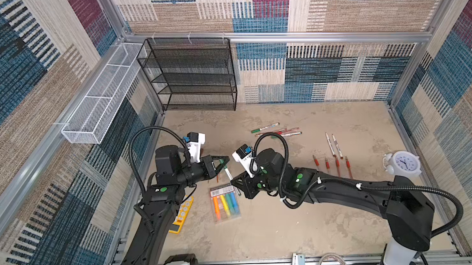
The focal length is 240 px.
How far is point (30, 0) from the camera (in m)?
0.59
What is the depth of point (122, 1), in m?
0.86
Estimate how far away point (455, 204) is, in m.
0.43
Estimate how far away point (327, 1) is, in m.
0.87
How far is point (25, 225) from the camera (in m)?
0.57
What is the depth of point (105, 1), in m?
0.83
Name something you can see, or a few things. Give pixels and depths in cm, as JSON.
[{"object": "coiled clear cable", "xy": [335, 254], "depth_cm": 77.9}, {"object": "white wire mesh basket", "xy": [91, 120], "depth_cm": 71.9}, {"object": "black wire mesh shelf", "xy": [186, 74], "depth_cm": 111.3}]
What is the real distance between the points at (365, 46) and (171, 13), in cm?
78.4
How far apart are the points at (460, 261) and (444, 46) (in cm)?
74.7
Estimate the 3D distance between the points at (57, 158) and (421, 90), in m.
1.30
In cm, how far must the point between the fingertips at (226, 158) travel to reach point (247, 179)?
13.4
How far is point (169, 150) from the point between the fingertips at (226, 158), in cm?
20.2
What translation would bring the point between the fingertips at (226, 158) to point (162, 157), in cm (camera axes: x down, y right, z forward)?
-2.6, -12.7, -18.7
